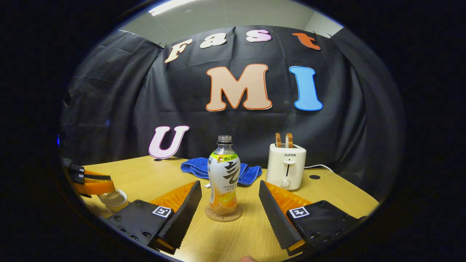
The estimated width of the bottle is 6 cm.
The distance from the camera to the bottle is 19 cm.
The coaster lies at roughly 21 cm from the camera.
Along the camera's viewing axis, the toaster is 32 cm out.
